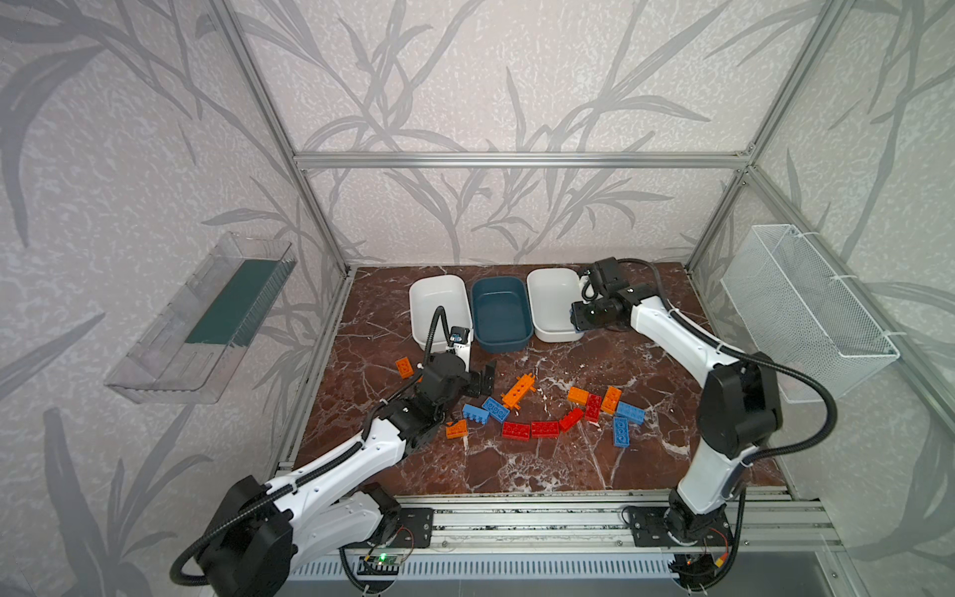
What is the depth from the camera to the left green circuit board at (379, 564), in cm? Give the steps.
Edges: (358, 564), (400, 564)
True span ≈ 8.1 cm
Span in the image = 400 - 358 = 42 px
Focal length ≈ 370 px
Distance from the camera = focal length · true span / span in the image = 370 · 8.1 / 42 = 71.4 cm
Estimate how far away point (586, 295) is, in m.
0.823
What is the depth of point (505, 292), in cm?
115.4
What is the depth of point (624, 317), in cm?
66.3
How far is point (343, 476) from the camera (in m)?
0.479
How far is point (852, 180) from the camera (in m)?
0.714
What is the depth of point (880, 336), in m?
0.620
